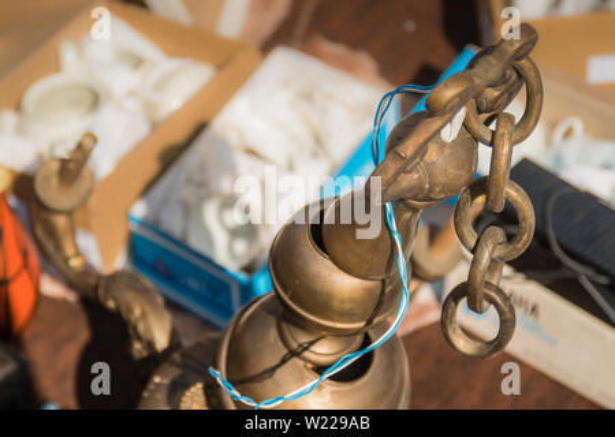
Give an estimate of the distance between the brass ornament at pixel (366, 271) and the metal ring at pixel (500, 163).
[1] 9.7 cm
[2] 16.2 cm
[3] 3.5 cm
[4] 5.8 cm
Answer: 1
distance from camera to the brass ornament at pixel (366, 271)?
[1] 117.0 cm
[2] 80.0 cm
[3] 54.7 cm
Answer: 3
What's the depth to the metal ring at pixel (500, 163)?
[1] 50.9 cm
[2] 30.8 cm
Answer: 1
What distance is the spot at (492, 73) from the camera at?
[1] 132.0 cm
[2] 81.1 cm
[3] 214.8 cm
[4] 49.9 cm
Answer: 4
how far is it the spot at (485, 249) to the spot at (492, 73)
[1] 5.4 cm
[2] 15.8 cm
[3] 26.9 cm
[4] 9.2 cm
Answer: 4
